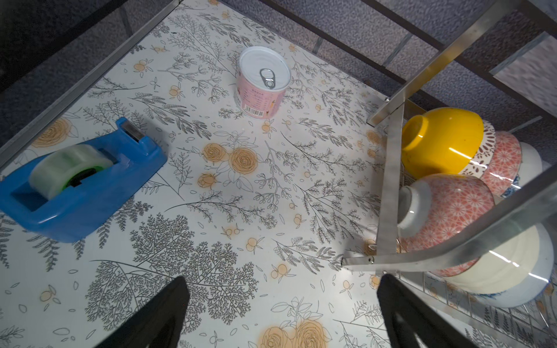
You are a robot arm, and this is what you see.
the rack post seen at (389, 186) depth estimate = 265mm
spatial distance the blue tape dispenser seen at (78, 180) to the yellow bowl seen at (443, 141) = 396mm
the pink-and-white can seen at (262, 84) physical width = 65mm
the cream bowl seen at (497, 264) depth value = 191mm
